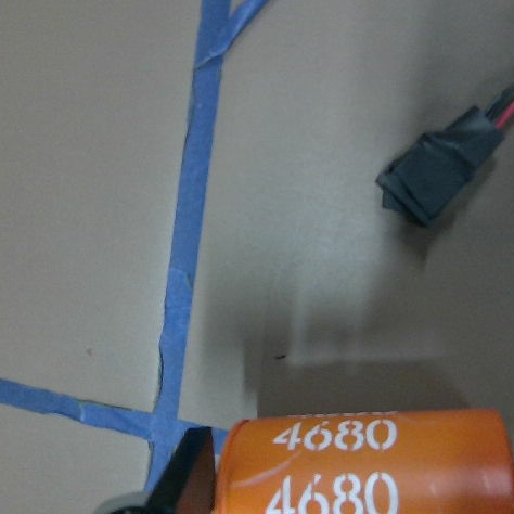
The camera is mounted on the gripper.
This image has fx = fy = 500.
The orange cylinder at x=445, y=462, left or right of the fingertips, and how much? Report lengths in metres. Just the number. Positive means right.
0.019
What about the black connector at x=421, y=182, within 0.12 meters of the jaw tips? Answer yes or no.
yes
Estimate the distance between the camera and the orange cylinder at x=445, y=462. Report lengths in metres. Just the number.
0.129
